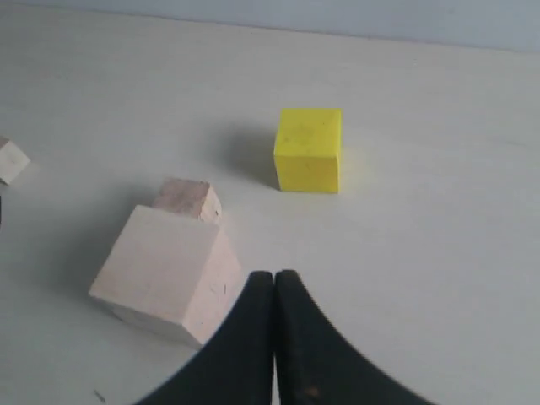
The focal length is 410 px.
Operator: How far into the scene is the bright yellow cube, counting from the camera? In millimeters, please. (Use "None" if it's out of view.)
Robot: 387
Operator: Do you have the large pale wood cube in sight?
Robot: yes
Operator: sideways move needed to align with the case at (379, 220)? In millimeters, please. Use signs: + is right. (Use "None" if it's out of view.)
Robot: None
Operator: how far forward along the gripper's pointing direction is the brownish grained cube relative to the finger tips
In millimeters, please. (Use "None" if it's out of view.)
Robot: 260
